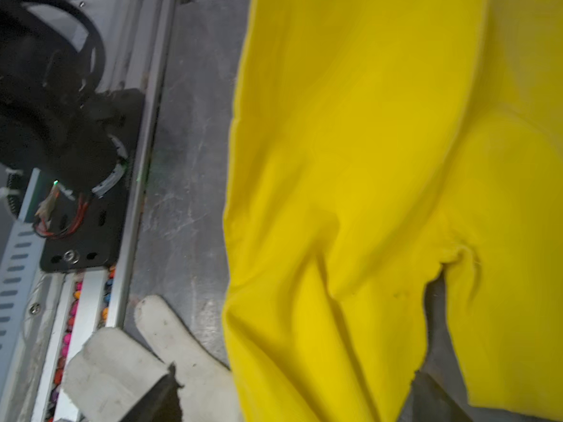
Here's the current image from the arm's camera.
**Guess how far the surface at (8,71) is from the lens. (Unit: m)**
0.209 meters

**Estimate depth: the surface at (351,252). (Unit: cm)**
25.0 centimeters

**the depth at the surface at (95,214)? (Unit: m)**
0.319 meters

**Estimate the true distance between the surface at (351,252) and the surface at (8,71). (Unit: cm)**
25.7 centimeters

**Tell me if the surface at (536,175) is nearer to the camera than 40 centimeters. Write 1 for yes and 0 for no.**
1

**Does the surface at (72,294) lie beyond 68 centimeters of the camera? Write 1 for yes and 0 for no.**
0

